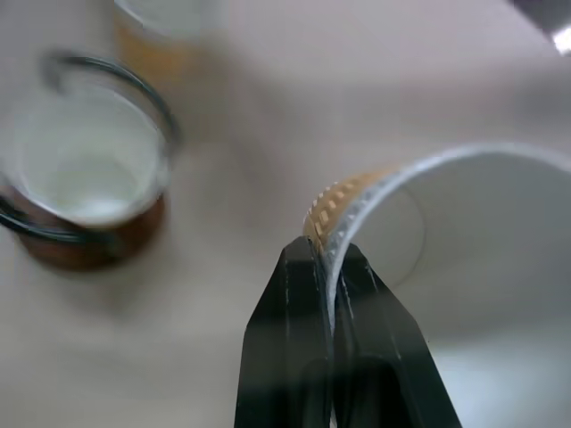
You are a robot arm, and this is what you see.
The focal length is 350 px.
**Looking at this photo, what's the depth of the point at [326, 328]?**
6.1 cm

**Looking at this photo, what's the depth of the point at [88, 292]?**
24.5 cm

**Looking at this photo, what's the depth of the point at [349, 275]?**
6.9 cm

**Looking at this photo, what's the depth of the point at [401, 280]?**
14.0 cm

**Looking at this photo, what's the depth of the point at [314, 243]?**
8.2 cm

